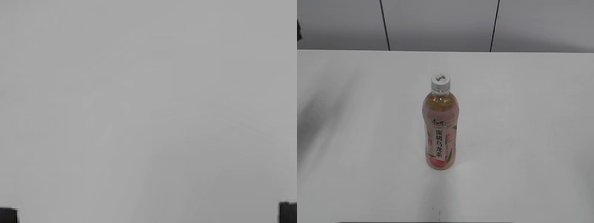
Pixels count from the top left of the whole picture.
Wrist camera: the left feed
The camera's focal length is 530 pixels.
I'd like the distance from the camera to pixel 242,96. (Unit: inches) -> I'd estimate 17.7in.
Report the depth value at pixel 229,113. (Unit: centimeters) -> It's roughly 43.8cm from the lens.
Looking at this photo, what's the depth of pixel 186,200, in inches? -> Roughly 15.3in from the viewpoint.
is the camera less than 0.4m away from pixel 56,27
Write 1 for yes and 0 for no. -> 0
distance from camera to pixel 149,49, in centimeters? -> Close to 48.3cm.
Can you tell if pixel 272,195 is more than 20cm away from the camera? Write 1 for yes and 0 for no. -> 1
